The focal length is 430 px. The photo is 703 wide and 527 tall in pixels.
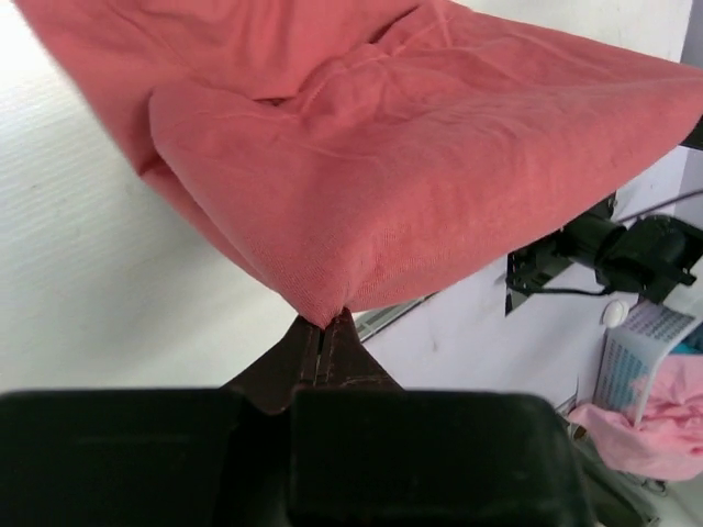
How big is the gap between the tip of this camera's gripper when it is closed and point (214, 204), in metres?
0.062

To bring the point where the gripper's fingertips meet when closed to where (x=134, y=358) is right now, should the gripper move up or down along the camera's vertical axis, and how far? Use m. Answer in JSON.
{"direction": "down", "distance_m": 0.050}

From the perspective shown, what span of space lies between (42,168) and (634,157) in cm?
29.9

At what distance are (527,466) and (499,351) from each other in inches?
24.47

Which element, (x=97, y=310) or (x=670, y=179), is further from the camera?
(x=670, y=179)

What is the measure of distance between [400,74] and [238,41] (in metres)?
0.095

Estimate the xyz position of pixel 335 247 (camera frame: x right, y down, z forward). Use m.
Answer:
(-0.002, -0.006, 0.136)

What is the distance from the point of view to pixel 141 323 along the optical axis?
0.308m

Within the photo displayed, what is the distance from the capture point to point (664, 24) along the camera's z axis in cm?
49.4

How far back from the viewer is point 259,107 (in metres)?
0.242

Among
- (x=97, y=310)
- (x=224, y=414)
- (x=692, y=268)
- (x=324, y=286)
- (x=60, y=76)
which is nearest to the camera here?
(x=224, y=414)

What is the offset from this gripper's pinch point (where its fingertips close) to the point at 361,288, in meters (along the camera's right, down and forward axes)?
(0.011, -0.010, -0.013)

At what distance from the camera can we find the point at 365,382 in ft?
0.268

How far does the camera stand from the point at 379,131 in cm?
21.1

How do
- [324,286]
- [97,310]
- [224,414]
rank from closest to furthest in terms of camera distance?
[224,414], [324,286], [97,310]

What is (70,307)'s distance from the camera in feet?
0.913

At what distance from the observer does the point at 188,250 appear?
0.305m

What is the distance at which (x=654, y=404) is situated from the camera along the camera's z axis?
80.8cm

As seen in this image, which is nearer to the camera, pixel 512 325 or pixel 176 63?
pixel 176 63

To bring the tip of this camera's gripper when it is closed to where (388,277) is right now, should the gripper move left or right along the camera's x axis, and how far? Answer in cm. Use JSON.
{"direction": "right", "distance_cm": 2.0}

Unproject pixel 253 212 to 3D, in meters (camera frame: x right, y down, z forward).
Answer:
(-0.032, -0.020, 0.156)

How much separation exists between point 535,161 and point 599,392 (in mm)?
891

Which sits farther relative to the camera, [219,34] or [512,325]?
[512,325]

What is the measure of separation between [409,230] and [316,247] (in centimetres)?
3.3

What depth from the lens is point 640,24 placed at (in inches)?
18.52

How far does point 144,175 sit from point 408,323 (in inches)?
11.86

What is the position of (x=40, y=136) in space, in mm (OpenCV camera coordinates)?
(-165, -71, 232)
